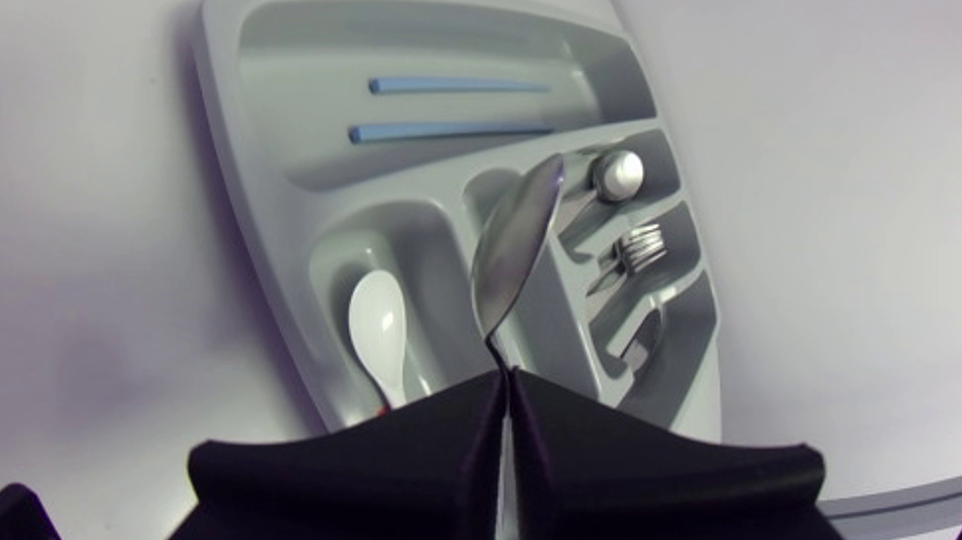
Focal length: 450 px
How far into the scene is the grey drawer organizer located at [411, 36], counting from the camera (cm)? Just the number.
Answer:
19.6
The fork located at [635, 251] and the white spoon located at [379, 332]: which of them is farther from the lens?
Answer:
fork
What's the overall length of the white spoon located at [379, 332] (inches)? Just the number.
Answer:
1.8
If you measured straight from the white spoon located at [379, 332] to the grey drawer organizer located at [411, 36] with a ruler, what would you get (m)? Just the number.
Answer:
0.139
